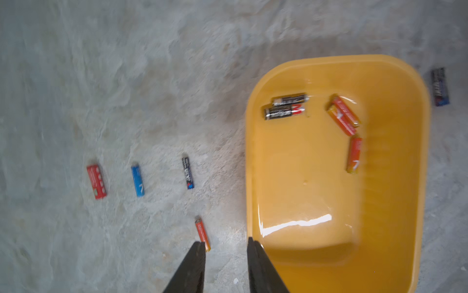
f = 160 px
(1) how far to the orange-red battery at pixel (200, 228) from the fingertips
Round it.
Solution: Roughly 15 centimetres
(2) Is the separation between the black battery at pixel (288, 110) and the tool tip below 8 centimetres? (Y/N)
Solution: N
(3) Along the gripper's pointing direction, how far is the fingertip plane from the shallow yellow plastic storage box at pixel (335, 225)? Round it.
Solution: Roughly 9 centimetres
